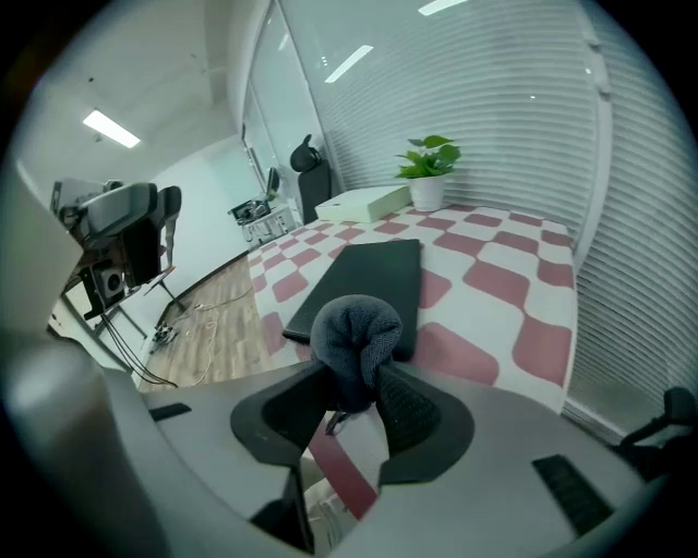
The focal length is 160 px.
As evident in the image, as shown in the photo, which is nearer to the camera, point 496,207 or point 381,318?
point 381,318

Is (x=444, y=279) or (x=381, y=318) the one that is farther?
(x=444, y=279)

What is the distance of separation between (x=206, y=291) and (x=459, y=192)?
381.4 centimetres

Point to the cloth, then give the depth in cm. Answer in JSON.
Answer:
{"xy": [357, 334], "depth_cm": 10.1}

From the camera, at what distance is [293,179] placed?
1.444m

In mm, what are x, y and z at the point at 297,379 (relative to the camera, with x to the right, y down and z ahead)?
(-27, 50, 73)

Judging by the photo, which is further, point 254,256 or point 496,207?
point 254,256

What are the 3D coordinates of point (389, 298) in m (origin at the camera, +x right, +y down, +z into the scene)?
(0.045, 0.021, 0.188)

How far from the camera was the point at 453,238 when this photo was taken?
28.0 cm

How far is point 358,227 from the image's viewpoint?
463 millimetres

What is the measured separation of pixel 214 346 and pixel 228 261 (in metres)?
2.573

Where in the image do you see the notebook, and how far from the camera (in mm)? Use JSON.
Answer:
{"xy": [365, 282], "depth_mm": 223}

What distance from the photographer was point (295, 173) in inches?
53.23

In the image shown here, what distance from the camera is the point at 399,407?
73 mm

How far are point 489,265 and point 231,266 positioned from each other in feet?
13.611

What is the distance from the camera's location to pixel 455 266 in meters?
0.217

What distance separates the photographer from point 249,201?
2.099 meters

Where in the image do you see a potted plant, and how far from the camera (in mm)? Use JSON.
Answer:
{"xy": [426, 168], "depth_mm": 353}

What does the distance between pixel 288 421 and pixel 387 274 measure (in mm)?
199

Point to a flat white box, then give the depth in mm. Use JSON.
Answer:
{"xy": [365, 201], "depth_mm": 458}

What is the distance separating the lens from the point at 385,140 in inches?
20.89
